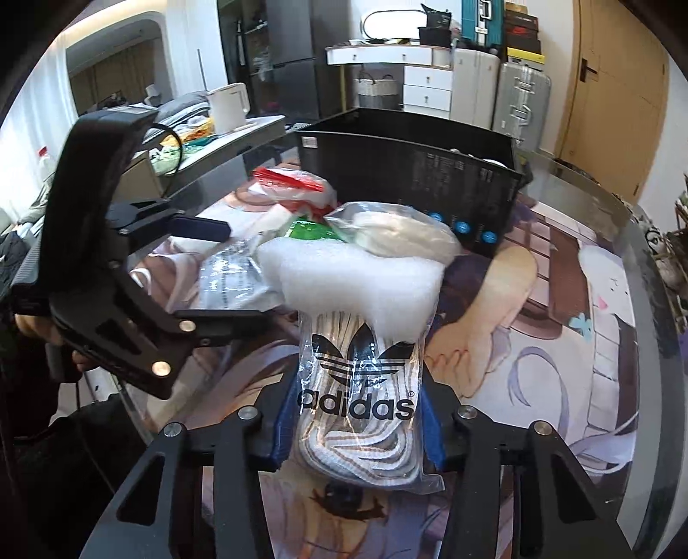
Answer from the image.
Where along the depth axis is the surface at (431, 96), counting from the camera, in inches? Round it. 54 inches
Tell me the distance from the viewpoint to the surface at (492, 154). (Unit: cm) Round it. 21 centimetres
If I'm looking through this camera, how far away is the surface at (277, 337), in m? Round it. 0.15 metres
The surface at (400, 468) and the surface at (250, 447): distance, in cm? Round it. 6 centimetres
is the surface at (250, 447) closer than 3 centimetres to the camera no
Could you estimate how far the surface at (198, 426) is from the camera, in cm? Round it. 11 centimetres
